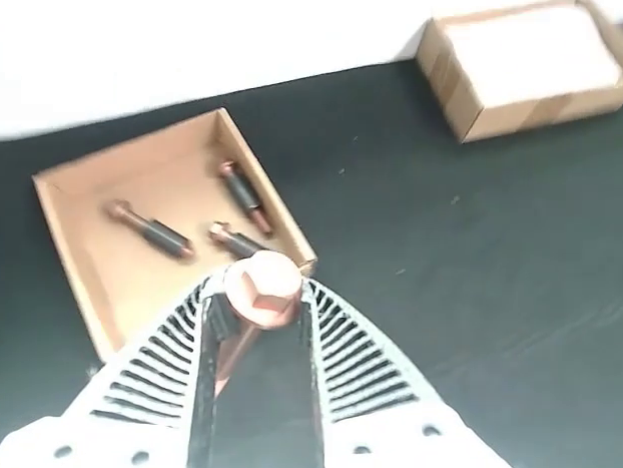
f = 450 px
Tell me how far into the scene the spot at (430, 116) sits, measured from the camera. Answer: Around 46.3 cm
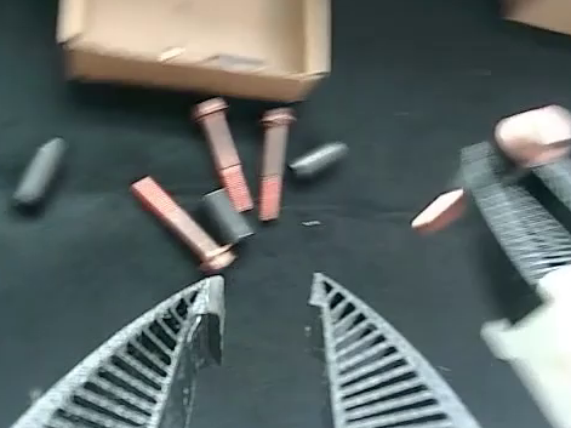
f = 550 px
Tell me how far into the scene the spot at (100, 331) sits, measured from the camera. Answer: Around 31.1 cm
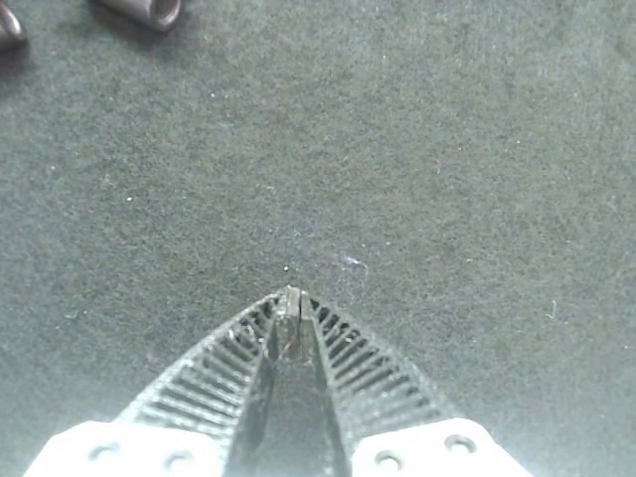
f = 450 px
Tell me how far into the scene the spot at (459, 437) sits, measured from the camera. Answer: Around 7.5 cm
